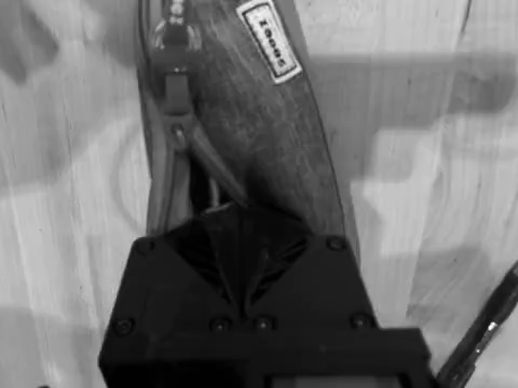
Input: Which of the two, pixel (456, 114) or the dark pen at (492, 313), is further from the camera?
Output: The dark pen at (492, 313)
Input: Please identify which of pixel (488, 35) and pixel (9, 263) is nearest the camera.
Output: Pixel (488, 35)
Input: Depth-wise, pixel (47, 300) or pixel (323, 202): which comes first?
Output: Pixel (323, 202)
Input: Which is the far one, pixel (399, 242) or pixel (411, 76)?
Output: Pixel (399, 242)
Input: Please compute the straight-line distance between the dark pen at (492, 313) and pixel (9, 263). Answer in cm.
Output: About 34.2 cm
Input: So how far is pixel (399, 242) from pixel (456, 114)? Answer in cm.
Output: About 8.3 cm
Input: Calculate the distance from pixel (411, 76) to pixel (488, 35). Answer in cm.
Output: About 4.1 cm
